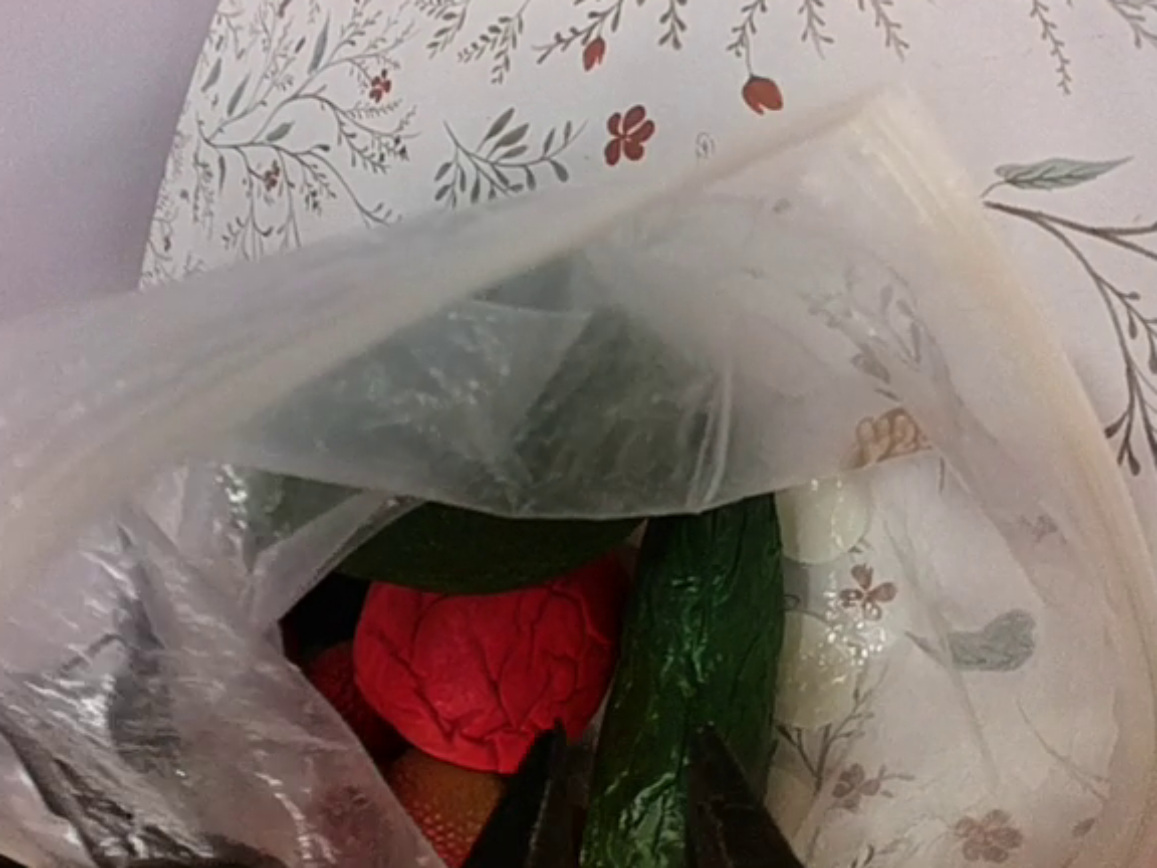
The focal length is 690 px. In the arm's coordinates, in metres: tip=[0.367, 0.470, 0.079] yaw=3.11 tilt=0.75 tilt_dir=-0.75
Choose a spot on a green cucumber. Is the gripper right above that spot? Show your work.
Green cucumber: at (700, 629)
Where the gripper would land: (758, 660)
Offset right in the image ≈ -0.010 m
Offset up in the image ≈ 0.007 m
Image right, in the arm's axes = (cos(yaw), sin(yaw)) = (cos(3.11), sin(3.11)) = (-1.000, 0.032)
Image up, in the arm's axes = (-sin(yaw), cos(yaw)) = (-0.032, -1.000)
Move = offset right × image right + offset up × image up = -0.010 × (-1.000, 0.032) + 0.007 × (-0.032, -1.000) = (0.010, -0.007) m
New position = tip + move = (0.367, 0.470) + (0.010, -0.007) = (0.377, 0.463) m
Distance to move = √(0.010² + (-0.007)²) = 0.012 m
Lined up (within 0.02 m)? 0.012 < 0.02, so yes
